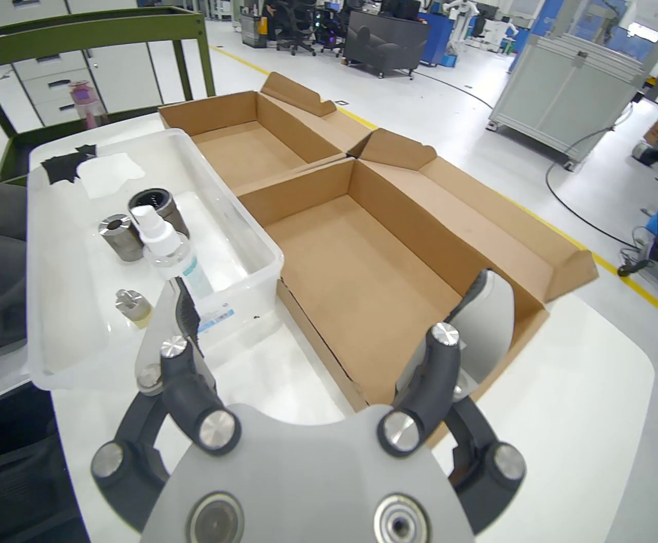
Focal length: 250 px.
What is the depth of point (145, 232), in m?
0.201
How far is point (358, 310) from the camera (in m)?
0.308
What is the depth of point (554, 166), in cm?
201.0
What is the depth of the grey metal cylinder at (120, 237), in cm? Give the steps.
Actual size: about 6.3 cm
Edge pixels: (109, 216), (133, 261)
Size in pixels = sqrt((133 - 109)^2 + (261 - 216)^2) = 51 px
Depth = focal length * actual size / size in pixels = 250 * 6.3 / 51 = 30.9 cm
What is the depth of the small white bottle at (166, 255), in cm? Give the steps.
Actual size: about 3.8 cm
Edge pixels: (154, 267), (186, 238)
Size in pixels = sqrt((186 - 154)^2 + (267 - 238)^2) = 43 px
Depth = focal length * actual size / size in pixels = 250 * 3.8 / 43 = 22.1 cm
